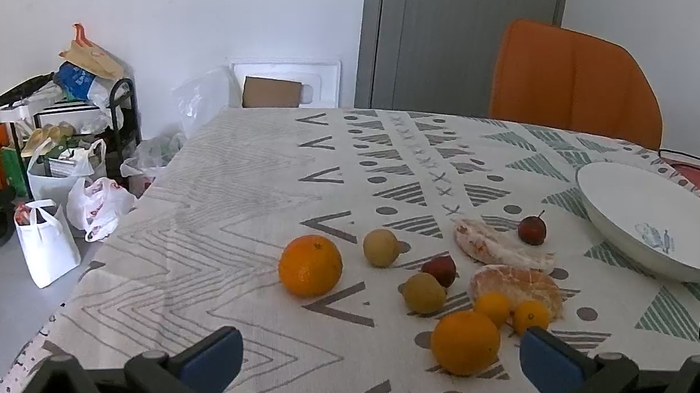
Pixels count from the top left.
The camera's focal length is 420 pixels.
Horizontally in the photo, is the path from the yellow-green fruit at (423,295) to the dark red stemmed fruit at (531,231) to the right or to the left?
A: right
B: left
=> A
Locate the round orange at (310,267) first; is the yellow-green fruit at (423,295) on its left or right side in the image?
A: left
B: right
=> B
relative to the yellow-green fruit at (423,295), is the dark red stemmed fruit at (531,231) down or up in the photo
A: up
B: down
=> A
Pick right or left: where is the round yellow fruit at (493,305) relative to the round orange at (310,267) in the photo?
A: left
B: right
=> B
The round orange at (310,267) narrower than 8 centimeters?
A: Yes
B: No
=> A
